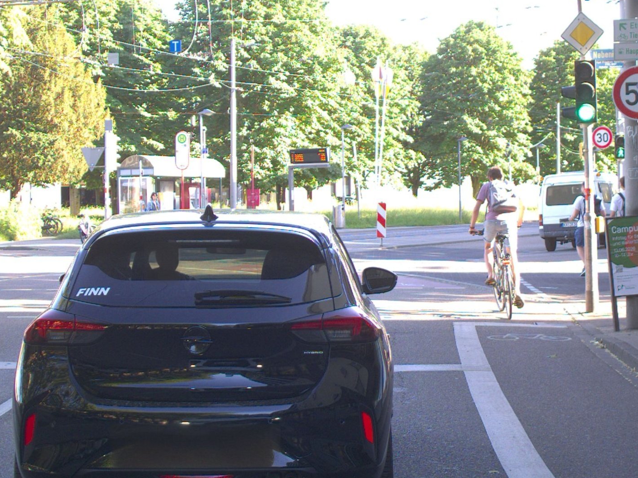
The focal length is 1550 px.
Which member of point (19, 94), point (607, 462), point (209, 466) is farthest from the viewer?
point (19, 94)

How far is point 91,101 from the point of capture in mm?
62665

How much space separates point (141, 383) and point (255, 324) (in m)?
0.54

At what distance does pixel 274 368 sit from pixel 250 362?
104 millimetres

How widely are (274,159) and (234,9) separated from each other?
7686 mm

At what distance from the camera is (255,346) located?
6.56 metres

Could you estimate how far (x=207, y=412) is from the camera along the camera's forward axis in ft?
21.1

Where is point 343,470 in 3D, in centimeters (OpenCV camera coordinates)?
(10, 97, 653)

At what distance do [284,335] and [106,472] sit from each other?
0.94 meters

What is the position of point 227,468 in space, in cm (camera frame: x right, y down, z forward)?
(-38, 94, 639)

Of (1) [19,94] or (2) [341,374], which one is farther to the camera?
(1) [19,94]

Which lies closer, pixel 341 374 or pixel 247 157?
pixel 341 374

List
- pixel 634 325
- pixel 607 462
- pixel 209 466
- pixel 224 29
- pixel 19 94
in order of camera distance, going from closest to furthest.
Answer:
pixel 209 466 < pixel 607 462 < pixel 634 325 < pixel 19 94 < pixel 224 29

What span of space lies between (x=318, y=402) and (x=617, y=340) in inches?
399

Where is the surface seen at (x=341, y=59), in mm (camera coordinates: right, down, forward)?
(1084, -8688, 75058)

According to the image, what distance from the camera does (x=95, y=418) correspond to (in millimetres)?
6576

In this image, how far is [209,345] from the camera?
21.2 ft

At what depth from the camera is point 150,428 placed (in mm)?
6390

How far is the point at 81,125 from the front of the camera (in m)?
62.4

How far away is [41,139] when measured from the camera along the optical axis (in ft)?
202

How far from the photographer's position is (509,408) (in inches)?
440

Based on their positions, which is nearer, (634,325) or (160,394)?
(160,394)

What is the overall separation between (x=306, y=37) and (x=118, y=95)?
1329 cm
